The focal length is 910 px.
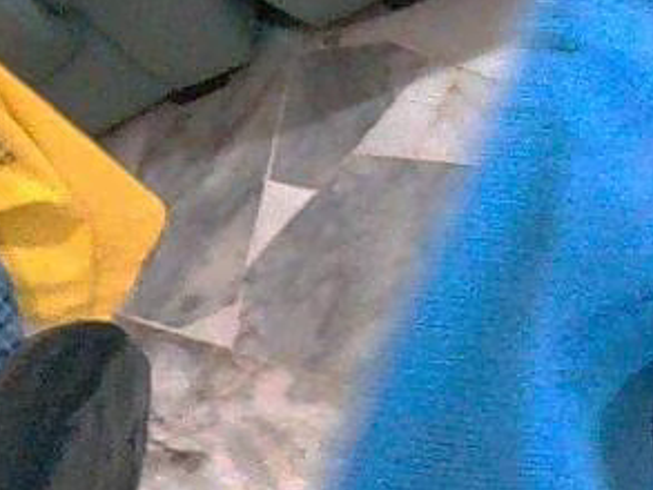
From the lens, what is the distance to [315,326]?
1089 millimetres

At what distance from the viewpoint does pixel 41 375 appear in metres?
0.081

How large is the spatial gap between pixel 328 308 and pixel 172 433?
272 millimetres

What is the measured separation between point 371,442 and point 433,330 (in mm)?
13

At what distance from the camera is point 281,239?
1.186 meters

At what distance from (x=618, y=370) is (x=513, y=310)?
0.018 m

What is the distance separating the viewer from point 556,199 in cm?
9.3

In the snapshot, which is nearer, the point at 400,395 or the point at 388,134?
the point at 400,395

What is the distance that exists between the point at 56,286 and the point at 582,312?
843 mm

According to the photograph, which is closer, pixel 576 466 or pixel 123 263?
pixel 576 466

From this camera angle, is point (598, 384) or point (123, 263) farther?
point (123, 263)

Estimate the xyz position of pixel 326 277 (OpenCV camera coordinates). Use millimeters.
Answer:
(0, 41, 1111)

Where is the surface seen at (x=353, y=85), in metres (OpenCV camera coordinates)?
(0.036, -0.211, 1.223)

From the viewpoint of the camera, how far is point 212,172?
131.9 centimetres

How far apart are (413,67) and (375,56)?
72mm

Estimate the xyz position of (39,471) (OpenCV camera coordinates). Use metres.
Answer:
(-0.022, 0.018, 0.069)

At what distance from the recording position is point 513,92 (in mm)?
93

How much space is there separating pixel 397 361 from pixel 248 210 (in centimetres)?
116.3

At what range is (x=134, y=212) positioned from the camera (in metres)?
0.939

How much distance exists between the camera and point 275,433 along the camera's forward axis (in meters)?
1.060

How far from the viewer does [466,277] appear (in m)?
0.090
